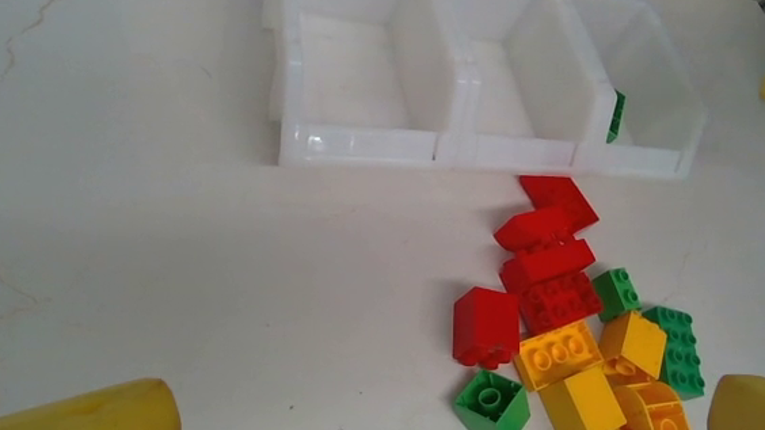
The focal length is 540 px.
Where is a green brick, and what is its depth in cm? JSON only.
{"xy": [612, 285], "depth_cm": 38.6}
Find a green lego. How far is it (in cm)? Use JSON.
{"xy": [491, 404], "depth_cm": 30.8}
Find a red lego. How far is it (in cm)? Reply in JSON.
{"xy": [484, 312], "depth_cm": 32.7}
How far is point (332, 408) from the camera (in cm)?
29.6
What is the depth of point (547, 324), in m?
0.353
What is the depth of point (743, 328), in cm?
45.6
